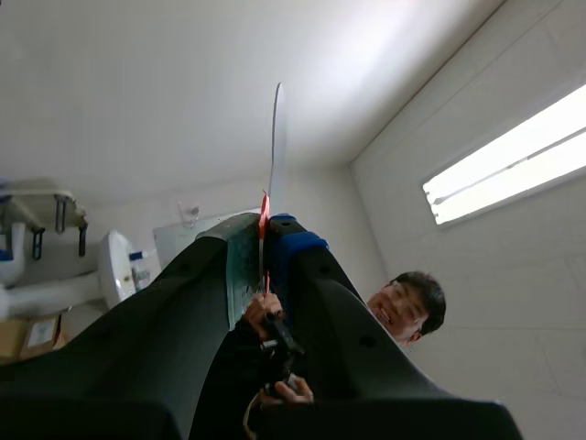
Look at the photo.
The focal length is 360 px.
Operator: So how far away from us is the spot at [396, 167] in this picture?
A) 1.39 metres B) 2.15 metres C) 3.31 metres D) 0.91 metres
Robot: B
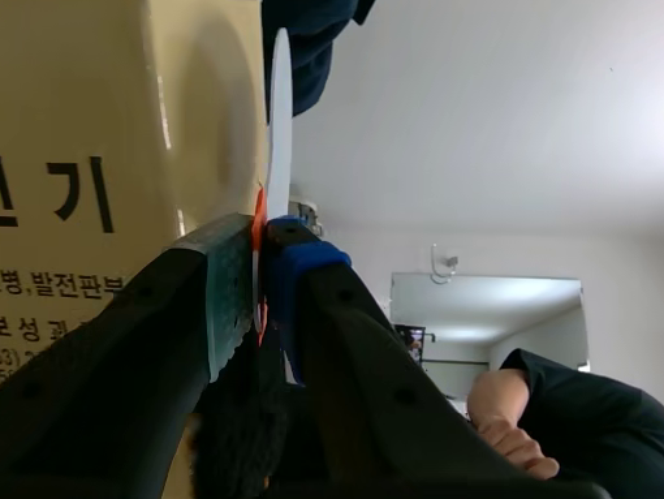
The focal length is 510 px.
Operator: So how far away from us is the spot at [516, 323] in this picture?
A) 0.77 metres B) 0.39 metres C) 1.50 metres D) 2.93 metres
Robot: D
